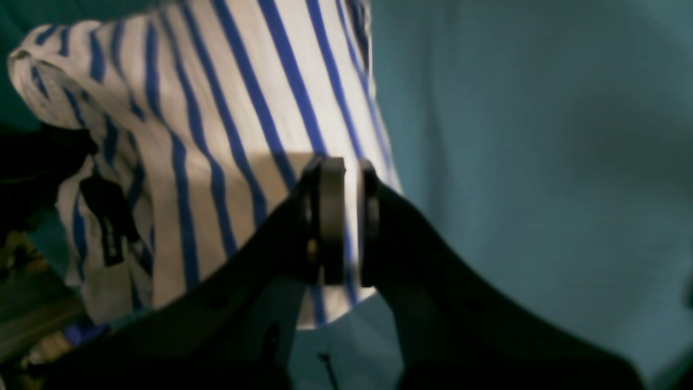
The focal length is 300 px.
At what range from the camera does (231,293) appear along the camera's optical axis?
6.0cm

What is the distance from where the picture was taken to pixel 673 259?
0.15 metres

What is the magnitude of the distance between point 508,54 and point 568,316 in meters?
0.15

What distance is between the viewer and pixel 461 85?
160 mm

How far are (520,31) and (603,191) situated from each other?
9.3cm

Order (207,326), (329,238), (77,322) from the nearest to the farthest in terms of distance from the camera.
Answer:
(207,326) < (329,238) < (77,322)

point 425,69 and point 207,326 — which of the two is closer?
point 207,326

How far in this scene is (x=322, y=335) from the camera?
0.20 metres

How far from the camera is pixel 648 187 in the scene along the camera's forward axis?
0.486ft

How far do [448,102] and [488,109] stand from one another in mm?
21

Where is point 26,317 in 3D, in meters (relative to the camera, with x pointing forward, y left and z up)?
(0.309, 0.341, -0.130)

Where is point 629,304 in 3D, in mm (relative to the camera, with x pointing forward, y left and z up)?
(159, -154, -59)

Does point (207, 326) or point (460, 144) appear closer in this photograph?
point (207, 326)

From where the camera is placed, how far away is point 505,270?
171mm

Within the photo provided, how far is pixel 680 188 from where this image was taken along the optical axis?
145mm

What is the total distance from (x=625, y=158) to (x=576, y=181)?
2.4 centimetres

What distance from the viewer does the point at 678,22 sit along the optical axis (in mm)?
134

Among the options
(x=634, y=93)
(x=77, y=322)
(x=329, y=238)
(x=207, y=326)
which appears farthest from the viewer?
(x=77, y=322)

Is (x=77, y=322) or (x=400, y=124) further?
(x=77, y=322)

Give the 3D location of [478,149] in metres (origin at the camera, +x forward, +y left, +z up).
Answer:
(0.164, -0.073, 0.025)

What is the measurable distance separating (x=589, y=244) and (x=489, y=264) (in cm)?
5.2

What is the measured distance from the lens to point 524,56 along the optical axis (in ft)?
0.50

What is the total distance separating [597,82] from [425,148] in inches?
3.48
